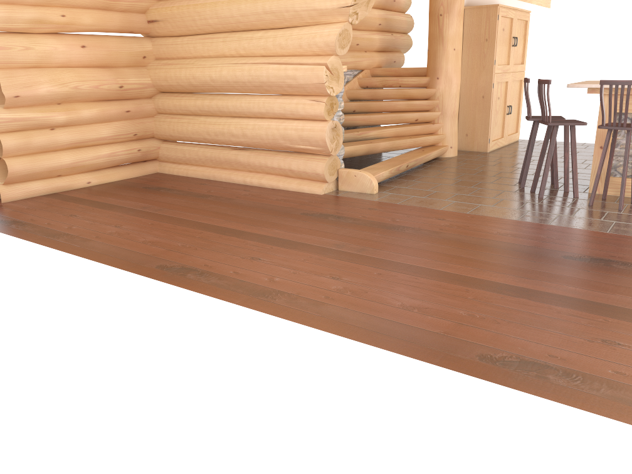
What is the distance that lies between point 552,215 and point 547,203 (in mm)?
549

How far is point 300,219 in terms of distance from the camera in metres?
5.77

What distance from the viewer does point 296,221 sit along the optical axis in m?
5.71

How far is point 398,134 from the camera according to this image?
8.72 meters

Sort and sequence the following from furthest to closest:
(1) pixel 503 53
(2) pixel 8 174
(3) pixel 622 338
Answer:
(1) pixel 503 53 > (2) pixel 8 174 > (3) pixel 622 338

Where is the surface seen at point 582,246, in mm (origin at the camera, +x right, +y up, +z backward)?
(2276, -78, -4752)

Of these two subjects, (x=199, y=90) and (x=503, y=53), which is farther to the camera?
(x=503, y=53)

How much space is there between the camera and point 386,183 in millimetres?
7399

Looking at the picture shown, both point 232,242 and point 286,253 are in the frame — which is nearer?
point 286,253

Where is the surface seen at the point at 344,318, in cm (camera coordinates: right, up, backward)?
(18, -51, -349)

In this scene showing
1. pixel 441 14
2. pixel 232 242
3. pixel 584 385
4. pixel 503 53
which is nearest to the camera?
pixel 584 385

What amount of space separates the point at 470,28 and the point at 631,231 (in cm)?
550

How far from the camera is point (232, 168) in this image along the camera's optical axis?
7707 mm

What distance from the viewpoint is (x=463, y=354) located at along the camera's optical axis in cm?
303

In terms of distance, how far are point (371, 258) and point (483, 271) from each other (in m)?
0.89

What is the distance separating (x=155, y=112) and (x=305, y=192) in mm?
2960

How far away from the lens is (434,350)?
10.1 ft

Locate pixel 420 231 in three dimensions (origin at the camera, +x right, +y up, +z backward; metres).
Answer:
(0.99, 0.05, -5.26)

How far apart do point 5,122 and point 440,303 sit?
567 cm

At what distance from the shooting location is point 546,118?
627 centimetres

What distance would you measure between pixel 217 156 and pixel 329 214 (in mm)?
2527

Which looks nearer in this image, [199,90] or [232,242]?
[232,242]

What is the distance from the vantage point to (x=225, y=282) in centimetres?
412
